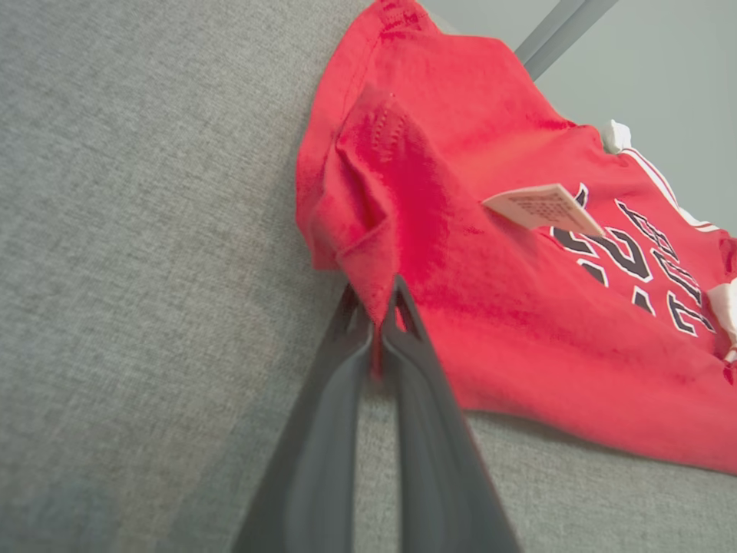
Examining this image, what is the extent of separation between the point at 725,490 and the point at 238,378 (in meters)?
0.247

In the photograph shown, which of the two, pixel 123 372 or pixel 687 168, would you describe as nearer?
pixel 123 372

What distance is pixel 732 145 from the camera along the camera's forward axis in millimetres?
645

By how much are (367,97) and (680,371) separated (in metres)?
0.196

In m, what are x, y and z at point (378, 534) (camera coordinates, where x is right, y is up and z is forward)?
(0.003, -0.069, 0.100)

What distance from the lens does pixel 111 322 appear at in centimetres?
8.8

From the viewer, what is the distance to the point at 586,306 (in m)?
0.153

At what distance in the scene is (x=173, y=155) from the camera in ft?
0.364

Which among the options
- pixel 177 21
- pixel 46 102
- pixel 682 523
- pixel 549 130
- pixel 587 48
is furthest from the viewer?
pixel 587 48

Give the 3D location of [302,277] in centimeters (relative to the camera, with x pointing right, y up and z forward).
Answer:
(-2.1, 0.0, 11.8)

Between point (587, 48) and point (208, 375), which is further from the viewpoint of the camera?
point (587, 48)

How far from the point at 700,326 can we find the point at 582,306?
0.132 metres

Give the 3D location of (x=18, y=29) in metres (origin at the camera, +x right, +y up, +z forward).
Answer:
(-0.105, 0.074, 0.102)

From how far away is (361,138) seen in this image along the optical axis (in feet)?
0.453

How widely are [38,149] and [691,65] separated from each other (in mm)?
785

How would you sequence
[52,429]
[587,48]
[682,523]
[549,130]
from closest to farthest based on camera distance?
[52,429] < [682,523] < [549,130] < [587,48]

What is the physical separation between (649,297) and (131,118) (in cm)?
24.9

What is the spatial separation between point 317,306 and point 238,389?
0.033 meters

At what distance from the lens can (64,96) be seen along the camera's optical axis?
0.101 metres

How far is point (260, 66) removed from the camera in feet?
0.473

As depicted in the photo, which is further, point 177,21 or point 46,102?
point 177,21

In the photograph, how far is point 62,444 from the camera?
0.251 ft

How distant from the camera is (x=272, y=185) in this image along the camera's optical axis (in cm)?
12.5
